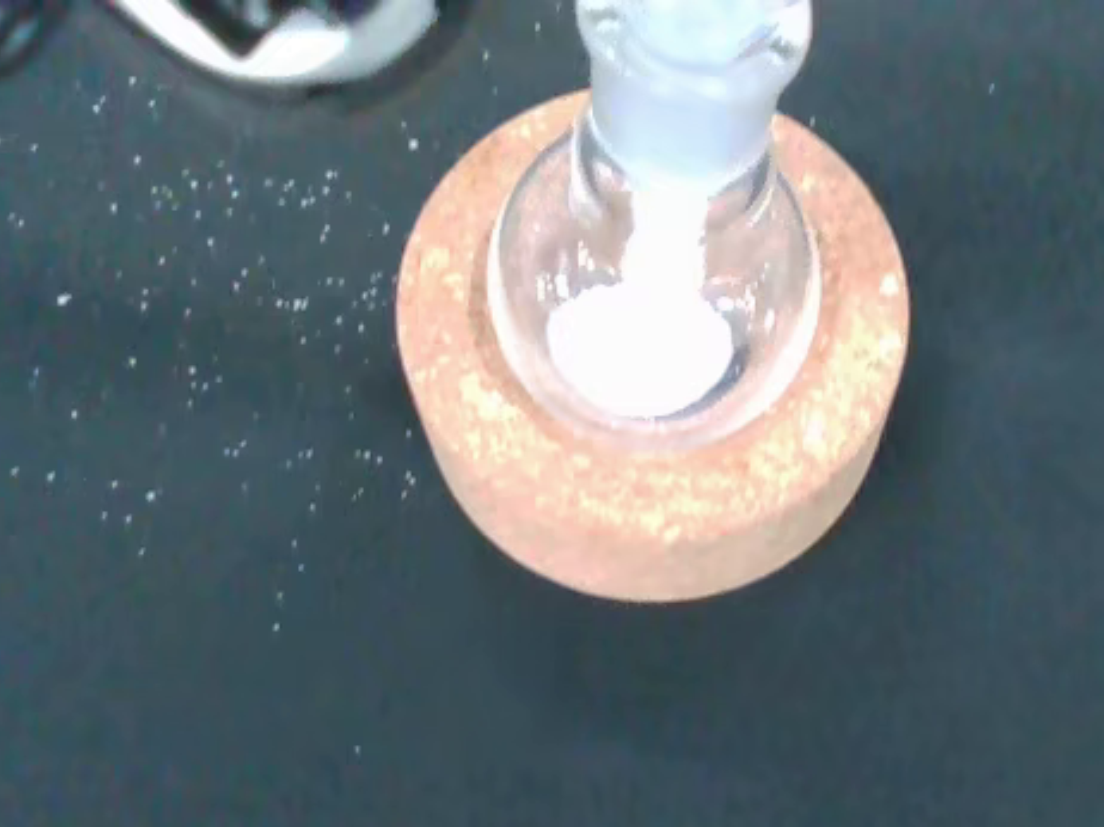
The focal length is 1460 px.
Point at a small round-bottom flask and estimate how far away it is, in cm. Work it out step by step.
Location: (655, 276)
Endpoints: (498, 224), (806, 224)
Span in the image = 806 - 498 = 308 px
Real span ≈ 4.5 cm
Distance from the camera = focal length · real span / span in the image = 1460 · 4.5 / 308 = 21.3 cm
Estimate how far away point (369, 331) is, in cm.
25.2
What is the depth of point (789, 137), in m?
0.24
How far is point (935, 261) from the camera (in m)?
0.26
